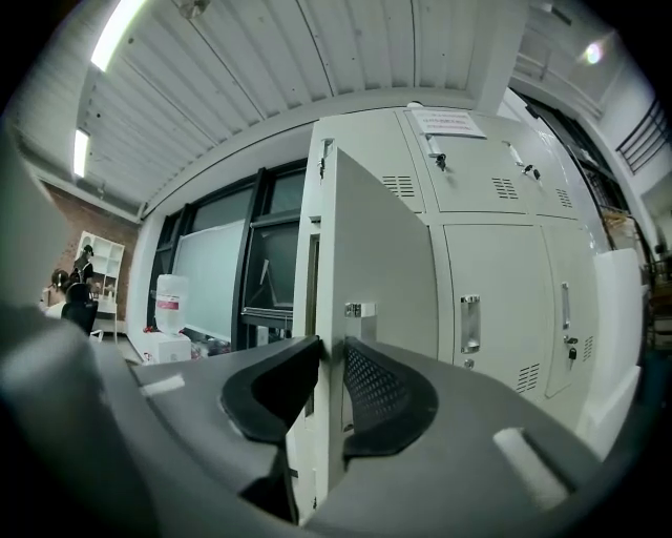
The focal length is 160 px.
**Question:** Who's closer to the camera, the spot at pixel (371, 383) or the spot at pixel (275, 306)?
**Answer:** It looks like the spot at pixel (371, 383) is nearer.

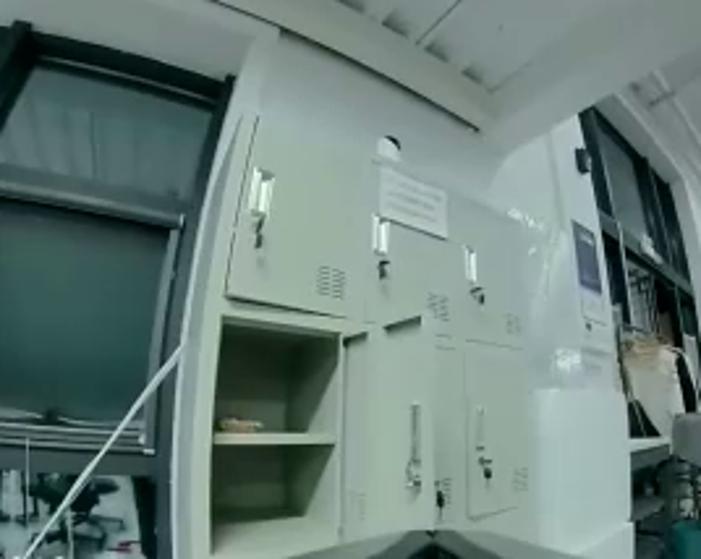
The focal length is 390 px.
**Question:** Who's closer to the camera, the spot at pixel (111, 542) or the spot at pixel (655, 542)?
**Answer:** It looks like the spot at pixel (111, 542) is nearer.

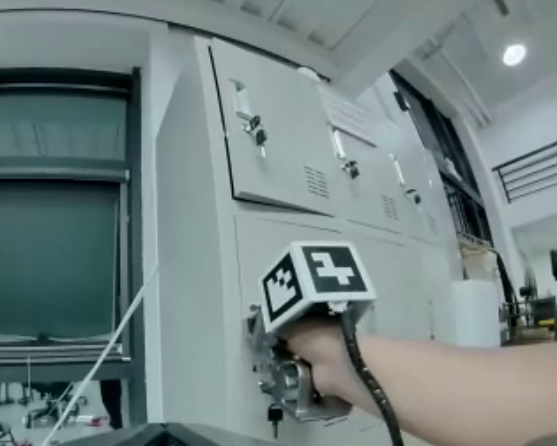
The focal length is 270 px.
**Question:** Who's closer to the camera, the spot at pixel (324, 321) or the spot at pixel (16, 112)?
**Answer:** It looks like the spot at pixel (324, 321) is nearer.

